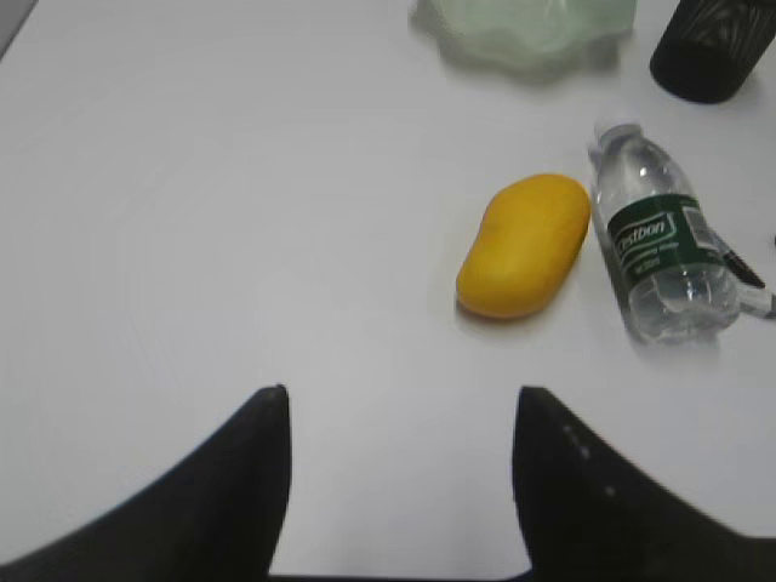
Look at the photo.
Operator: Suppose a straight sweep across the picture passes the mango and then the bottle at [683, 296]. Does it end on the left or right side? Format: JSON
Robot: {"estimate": "right"}
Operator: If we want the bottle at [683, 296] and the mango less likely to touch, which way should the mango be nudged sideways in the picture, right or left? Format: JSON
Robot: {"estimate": "left"}
